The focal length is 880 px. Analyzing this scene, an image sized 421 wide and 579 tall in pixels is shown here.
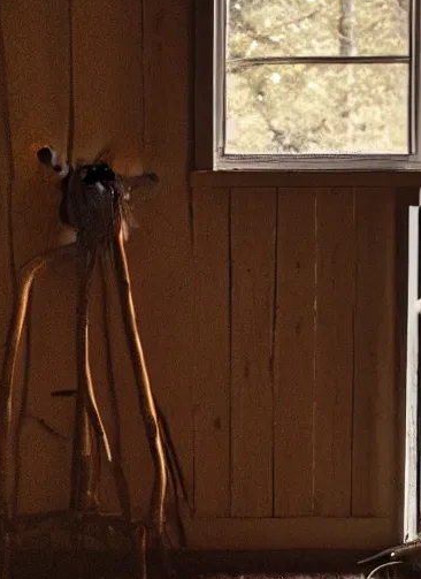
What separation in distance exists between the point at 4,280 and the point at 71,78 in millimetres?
598

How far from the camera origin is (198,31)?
95.6 inches

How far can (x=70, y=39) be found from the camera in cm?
244

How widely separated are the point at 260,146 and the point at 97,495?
3.60 ft

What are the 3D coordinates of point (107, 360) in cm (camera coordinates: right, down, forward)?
(-29, 20, 251)

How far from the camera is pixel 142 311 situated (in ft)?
8.21

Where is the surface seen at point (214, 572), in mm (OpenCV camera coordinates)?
(12, 806, 2492)

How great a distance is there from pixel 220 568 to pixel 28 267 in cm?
102

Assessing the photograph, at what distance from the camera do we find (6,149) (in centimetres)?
246

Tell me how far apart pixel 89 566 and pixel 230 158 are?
122 centimetres

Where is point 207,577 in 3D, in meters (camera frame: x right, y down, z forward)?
(-0.01, 0.81, 2.46)

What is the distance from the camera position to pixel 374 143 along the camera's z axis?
8.22 feet

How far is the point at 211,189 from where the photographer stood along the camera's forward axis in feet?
8.12

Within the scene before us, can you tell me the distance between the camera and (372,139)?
2502 millimetres

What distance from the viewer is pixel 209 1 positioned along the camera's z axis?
2420 millimetres

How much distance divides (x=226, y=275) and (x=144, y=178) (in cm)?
36

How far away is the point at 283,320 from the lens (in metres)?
2.52

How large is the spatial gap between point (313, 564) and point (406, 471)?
1.24 feet
